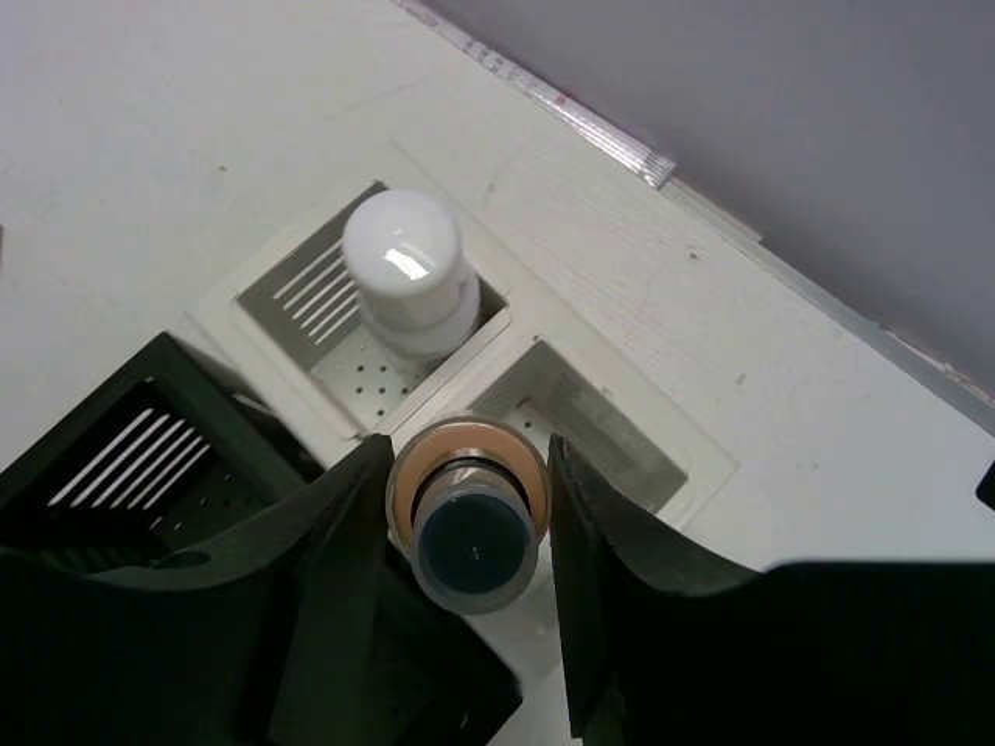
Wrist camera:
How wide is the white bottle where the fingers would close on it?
Roughly 3.4 cm
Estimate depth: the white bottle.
Roughly 17.5 cm
